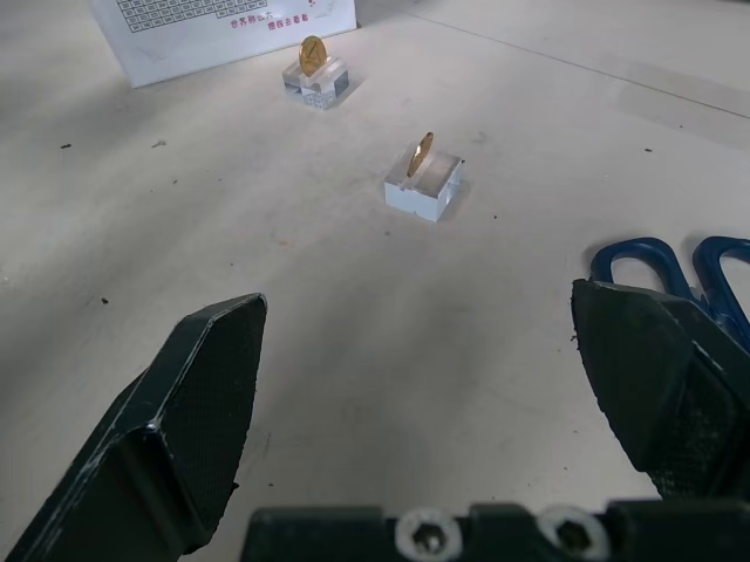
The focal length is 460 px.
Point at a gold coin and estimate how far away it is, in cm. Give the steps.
Position in the image: (313, 55)
Edges: (305, 41), (318, 68)
Span in the image = sqrt((318 - 305)**2 + (68 - 41)**2) = 30 px
Actual span ~ 1.7 cm
Depth = focal length * actual span / span in the image = 460 * 1.7 / 30 = 26.1 cm
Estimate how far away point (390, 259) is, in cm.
20.9
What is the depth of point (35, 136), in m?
0.28
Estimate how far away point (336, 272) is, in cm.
20.6
